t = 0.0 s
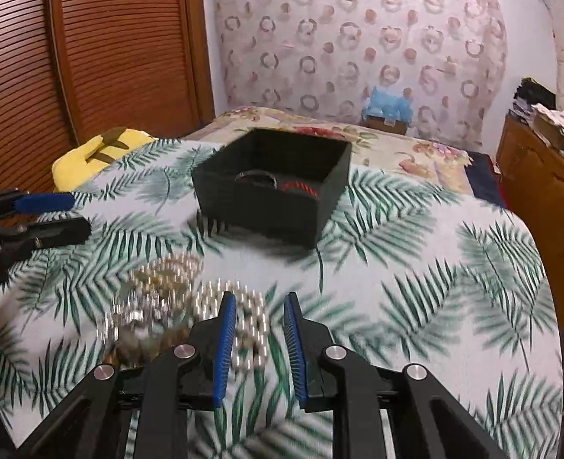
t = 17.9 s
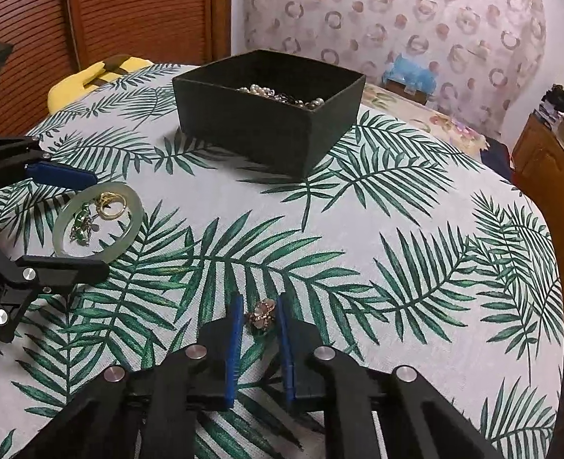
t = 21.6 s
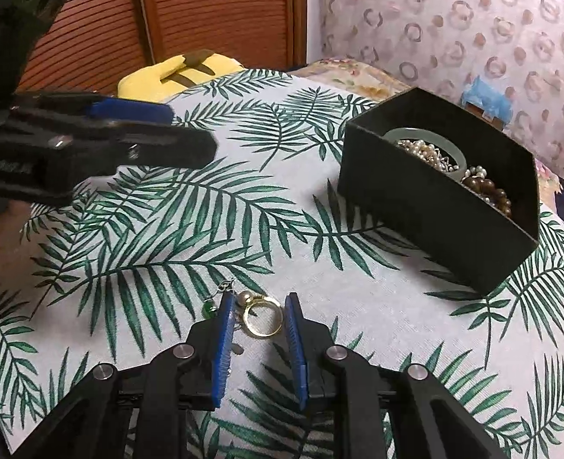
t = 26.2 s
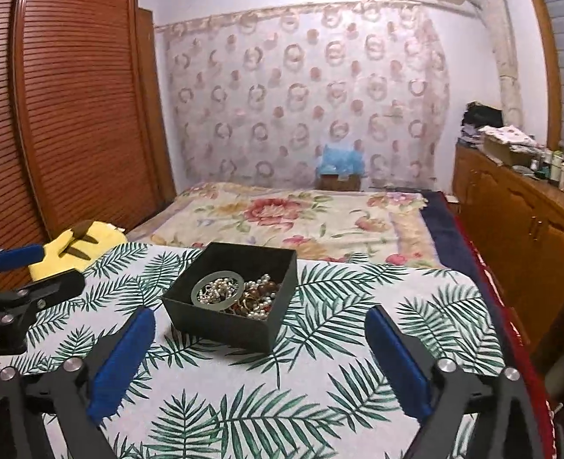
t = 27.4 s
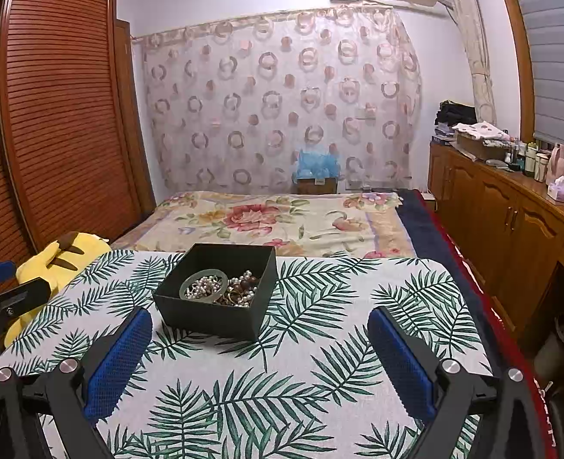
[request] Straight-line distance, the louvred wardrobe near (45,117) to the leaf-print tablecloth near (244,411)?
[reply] approximately 116.8 cm
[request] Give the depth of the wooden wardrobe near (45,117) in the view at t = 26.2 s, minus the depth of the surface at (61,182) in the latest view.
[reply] -18.5 cm
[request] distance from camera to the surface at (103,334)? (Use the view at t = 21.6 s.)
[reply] approximately 11.7 cm
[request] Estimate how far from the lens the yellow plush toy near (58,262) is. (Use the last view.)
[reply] approximately 58.6 cm
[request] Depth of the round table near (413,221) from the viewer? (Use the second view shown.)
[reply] approximately 17.8 cm
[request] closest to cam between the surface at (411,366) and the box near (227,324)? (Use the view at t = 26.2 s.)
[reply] the surface at (411,366)
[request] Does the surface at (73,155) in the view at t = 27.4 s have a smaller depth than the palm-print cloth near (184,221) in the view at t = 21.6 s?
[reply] no
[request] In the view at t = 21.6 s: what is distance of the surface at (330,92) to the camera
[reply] approximately 30.2 cm
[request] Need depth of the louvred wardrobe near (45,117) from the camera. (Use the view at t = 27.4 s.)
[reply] approximately 65.8 cm
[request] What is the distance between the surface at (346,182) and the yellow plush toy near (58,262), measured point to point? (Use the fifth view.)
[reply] approximately 205.0 cm
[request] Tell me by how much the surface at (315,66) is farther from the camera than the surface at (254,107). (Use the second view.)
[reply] approximately 7.2 cm
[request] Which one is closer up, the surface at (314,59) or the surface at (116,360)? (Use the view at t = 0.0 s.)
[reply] the surface at (116,360)
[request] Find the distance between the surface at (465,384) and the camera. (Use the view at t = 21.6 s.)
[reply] approximately 9.9 cm
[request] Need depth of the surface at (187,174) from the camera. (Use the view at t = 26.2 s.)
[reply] approximately 237.6 cm
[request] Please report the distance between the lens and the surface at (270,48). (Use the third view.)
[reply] approximately 101.4 cm
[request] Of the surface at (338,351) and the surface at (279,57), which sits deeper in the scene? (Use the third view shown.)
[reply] the surface at (279,57)
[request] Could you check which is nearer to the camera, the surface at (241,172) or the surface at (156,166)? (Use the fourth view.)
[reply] the surface at (156,166)
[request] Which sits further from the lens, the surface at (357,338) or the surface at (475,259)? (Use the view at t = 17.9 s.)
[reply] the surface at (475,259)
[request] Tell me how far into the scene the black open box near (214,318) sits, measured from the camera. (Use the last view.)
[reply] approximately 28.4 cm
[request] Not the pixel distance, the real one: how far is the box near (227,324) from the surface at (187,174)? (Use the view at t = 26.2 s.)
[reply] approximately 235.8 cm
